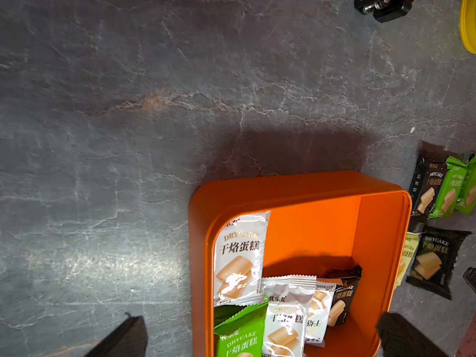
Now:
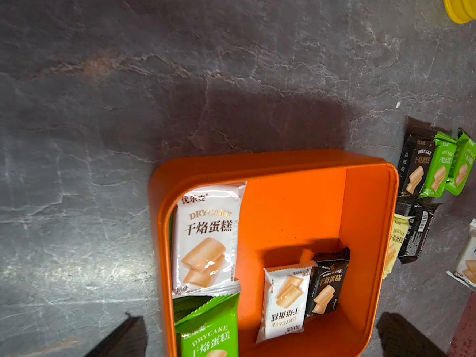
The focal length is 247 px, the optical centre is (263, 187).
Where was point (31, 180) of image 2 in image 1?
[94, 198]
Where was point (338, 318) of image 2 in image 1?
[350, 330]
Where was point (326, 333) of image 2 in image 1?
[338, 343]
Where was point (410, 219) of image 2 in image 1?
[419, 235]
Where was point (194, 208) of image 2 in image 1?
[228, 231]
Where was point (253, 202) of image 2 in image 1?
[277, 223]
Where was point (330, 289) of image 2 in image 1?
[341, 304]
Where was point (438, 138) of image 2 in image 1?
[449, 162]
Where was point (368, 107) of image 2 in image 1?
[384, 132]
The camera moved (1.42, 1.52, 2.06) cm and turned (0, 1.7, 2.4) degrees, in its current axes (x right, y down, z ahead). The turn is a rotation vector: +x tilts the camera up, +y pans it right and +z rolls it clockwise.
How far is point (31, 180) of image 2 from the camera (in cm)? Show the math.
In image 1: (94, 198)
Lens distortion: small
Corrected for the turn = (94, 198) rotated by (0, -1.7, -2.4) degrees = (84, 206)
Parallax in x = 84 − 31 = 53 px
Pixels from centre = 84 − 263 = -179 px
Depth = (focal length × move right − pixels from centre × move ahead) / parallax = (247 × 1.42 − (-179) × 2.06) / 53 = (350.74 − (-368.74)) / 53 = 719.48 / 53 = 13.6 cm
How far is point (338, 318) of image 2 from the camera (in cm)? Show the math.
In image 1: (350, 330)
Lens distortion: small, but non-square pixels can throw off triangulation
Depth by eye ≈ 27.0 cm
